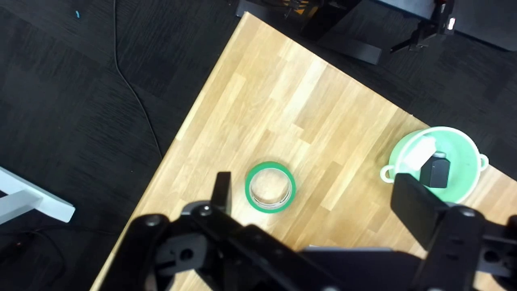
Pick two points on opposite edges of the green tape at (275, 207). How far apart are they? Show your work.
Real size ≈ 10.2 cm
Edge pixels: (270, 161), (270, 213)
Apparent size = 213 - 161 = 52 px
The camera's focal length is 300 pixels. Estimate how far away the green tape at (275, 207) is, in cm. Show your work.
Distance = focal length · real size / apparent size = 300 · 10.2 / 52 = 58.8 cm
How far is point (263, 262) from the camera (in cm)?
8.2
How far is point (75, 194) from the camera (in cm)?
137.1
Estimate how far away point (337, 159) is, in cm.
59.3
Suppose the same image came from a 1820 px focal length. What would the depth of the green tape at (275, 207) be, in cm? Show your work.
Distance = focal length · real size / apparent size = 1820 · 10.2 / 52 = 357.0 cm
